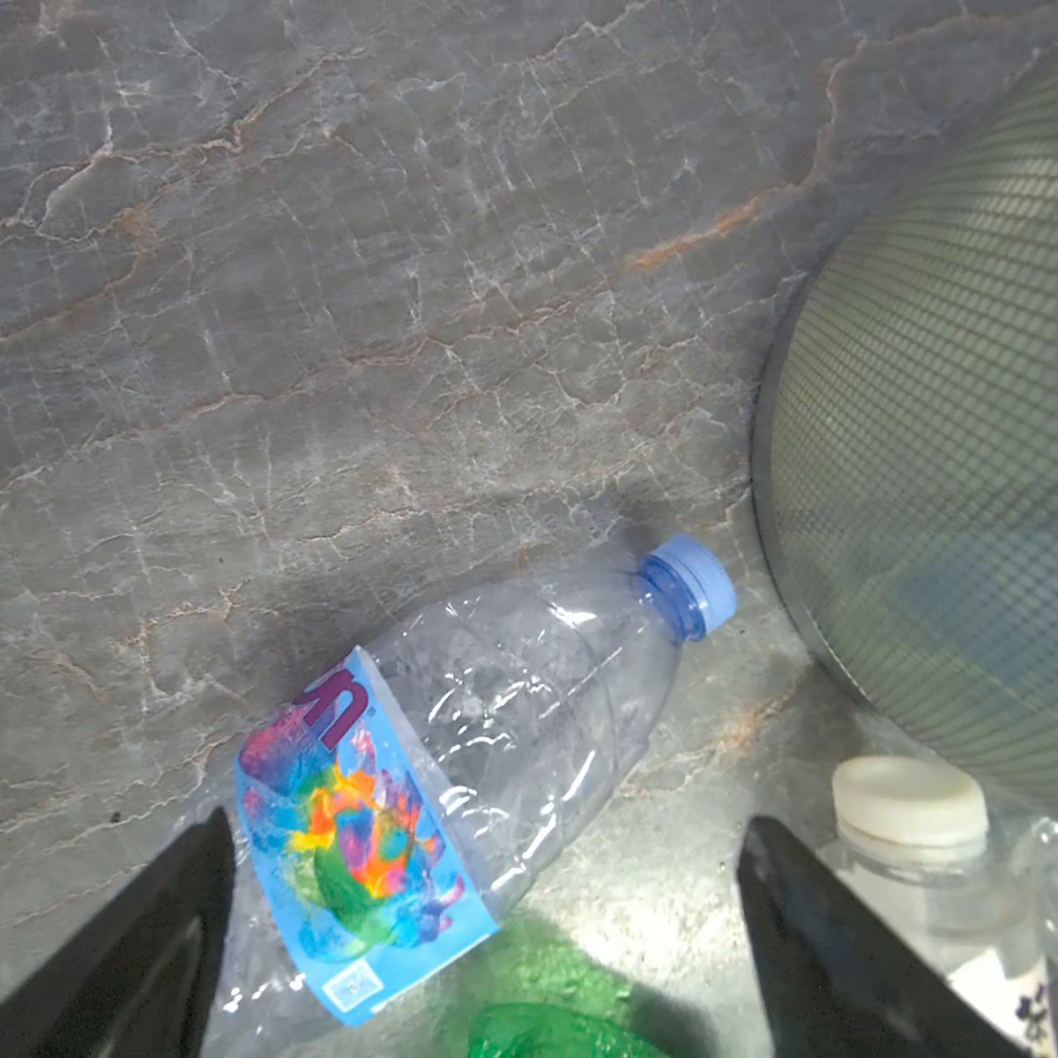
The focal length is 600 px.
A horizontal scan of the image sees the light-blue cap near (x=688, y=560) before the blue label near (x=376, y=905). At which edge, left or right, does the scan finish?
left
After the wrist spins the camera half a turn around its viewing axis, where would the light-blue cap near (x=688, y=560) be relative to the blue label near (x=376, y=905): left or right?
left
